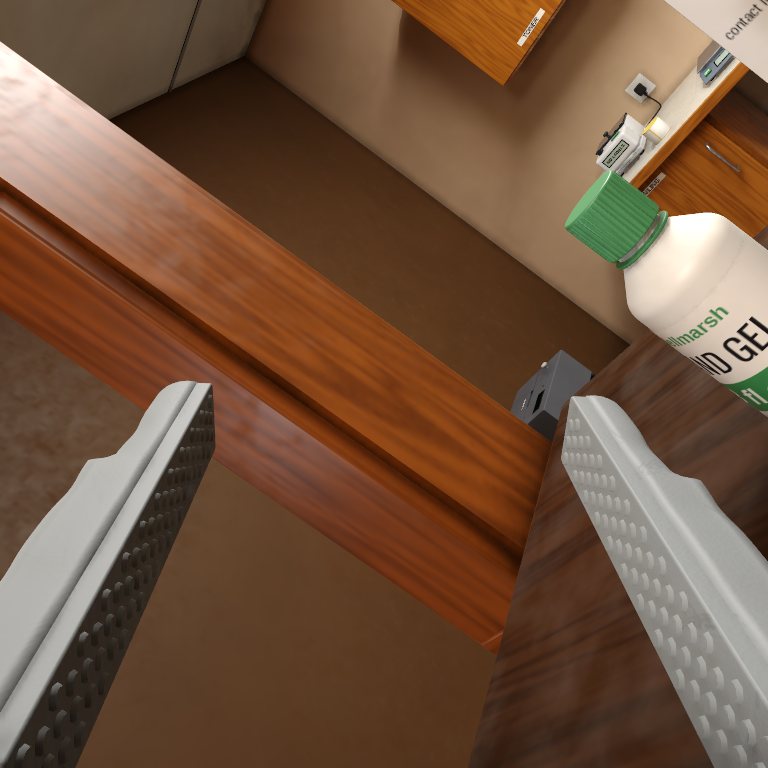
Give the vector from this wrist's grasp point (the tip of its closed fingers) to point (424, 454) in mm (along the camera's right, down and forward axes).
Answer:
(29, 45, 381)

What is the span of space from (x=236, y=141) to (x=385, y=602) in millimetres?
1937

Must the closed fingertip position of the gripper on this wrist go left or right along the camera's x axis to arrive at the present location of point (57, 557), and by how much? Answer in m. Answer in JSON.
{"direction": "left", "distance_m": 0.047}

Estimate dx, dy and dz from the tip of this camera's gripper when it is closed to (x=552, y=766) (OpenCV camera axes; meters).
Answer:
(0.076, 0.167, 0.165)

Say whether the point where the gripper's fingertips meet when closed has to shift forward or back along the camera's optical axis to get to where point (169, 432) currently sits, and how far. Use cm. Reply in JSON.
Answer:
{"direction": "back", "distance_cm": 2.9}

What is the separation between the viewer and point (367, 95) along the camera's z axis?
3.275 meters

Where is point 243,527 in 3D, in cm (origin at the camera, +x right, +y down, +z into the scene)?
(-36.7, 37.5, 189.4)

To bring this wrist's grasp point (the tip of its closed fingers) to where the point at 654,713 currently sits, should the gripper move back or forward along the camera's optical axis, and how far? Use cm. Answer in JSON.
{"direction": "forward", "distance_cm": 12.8}

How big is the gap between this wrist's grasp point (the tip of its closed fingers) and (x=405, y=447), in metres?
0.378

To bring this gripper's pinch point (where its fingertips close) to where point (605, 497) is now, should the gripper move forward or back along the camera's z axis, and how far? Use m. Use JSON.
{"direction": "back", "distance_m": 0.030}

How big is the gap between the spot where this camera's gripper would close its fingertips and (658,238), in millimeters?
195

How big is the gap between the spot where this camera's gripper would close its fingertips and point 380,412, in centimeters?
38.5

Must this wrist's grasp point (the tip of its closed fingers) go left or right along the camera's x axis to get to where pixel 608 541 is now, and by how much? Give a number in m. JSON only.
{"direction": "right", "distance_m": 0.040}

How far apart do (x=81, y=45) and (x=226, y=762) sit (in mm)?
2012

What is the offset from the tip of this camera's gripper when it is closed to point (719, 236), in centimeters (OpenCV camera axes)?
(13.7, -7.0, 13.0)

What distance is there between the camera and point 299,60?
3.290 m

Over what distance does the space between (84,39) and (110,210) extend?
198.6 cm

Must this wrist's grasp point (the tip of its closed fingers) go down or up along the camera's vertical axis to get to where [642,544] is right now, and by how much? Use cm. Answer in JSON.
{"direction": "down", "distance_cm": 1.8}

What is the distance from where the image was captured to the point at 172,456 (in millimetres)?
131

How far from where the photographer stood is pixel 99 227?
20.65 inches
